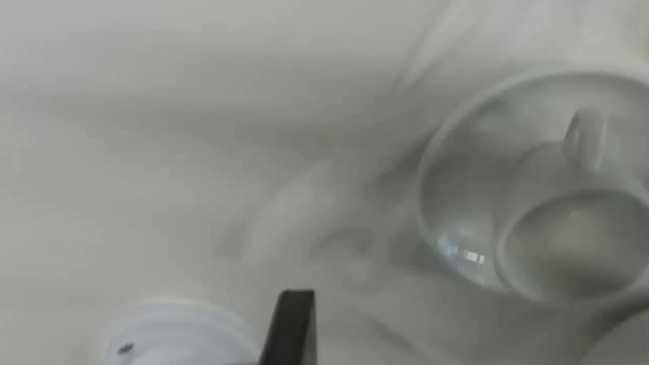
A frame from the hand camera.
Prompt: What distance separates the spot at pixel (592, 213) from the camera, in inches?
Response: 12.6in.

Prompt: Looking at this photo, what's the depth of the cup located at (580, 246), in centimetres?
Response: 33.1cm.

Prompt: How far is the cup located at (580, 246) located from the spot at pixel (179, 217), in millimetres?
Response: 183mm.

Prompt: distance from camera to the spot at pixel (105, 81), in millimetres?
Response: 312mm.

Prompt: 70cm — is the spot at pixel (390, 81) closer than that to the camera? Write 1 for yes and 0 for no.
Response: 1

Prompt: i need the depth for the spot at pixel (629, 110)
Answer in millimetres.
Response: 288mm.

